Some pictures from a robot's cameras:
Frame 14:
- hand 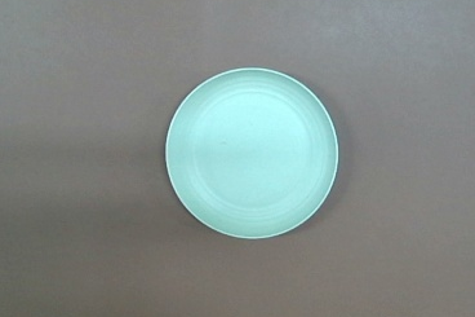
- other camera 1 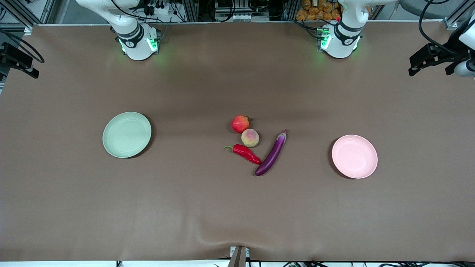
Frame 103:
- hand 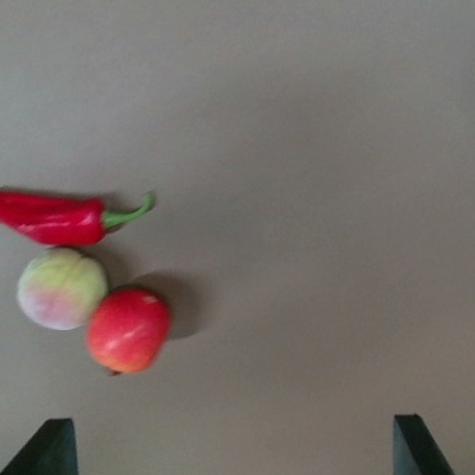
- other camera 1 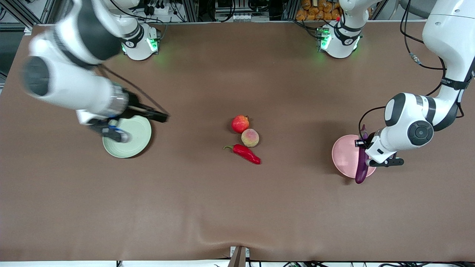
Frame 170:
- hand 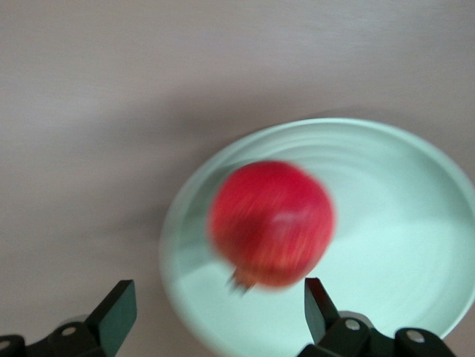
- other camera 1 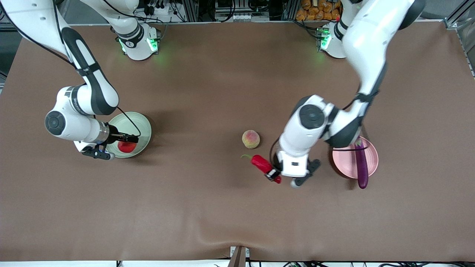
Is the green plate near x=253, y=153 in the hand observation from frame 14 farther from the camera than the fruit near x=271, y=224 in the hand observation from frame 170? yes
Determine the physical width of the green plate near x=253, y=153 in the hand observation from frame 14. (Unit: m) 0.226m
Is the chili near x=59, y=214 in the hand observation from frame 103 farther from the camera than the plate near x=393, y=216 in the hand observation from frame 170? yes
